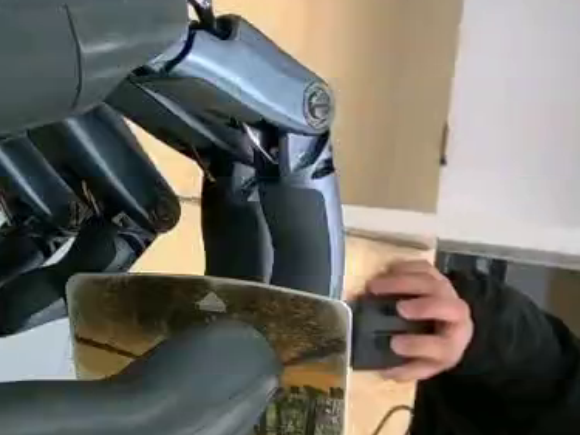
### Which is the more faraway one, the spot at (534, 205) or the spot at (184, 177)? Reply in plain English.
That's the spot at (534, 205).

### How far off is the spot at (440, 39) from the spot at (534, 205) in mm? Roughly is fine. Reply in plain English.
It's about 169 mm.

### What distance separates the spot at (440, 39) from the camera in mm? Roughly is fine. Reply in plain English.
595 mm or so.

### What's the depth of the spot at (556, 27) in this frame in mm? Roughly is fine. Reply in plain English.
I'd say 573 mm.

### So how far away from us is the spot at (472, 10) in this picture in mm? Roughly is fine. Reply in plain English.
The spot at (472, 10) sits about 621 mm away.

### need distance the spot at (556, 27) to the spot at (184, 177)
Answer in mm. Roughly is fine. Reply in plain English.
The distance is about 384 mm.

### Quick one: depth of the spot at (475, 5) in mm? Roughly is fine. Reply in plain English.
Around 620 mm.

